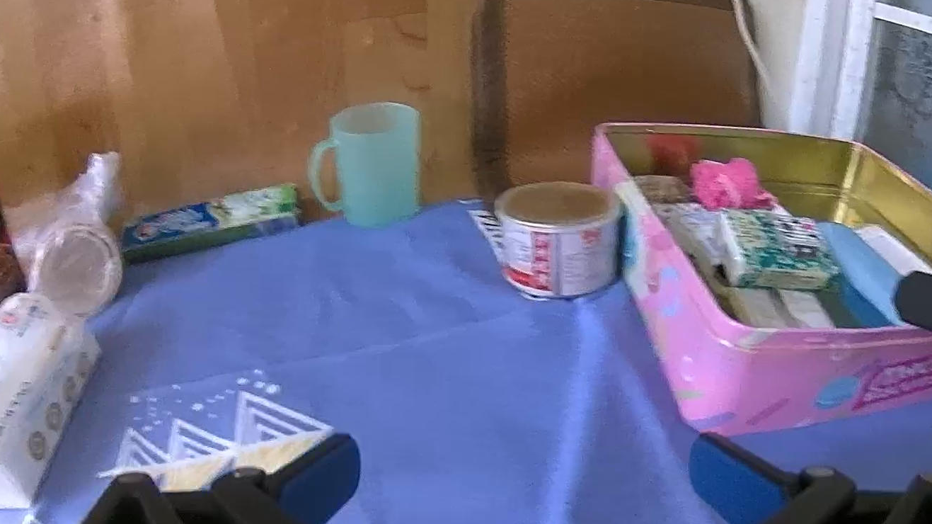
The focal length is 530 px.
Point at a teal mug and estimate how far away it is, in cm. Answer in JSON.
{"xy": [373, 165], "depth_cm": 42.9}
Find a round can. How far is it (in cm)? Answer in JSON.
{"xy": [560, 247], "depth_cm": 33.1}
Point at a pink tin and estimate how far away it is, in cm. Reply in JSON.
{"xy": [788, 366], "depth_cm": 22.4}
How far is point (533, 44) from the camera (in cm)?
48.2
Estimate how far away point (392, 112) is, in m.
0.452
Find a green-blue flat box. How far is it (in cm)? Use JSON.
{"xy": [211, 222], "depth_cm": 43.2}
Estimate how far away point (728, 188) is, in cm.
39.3
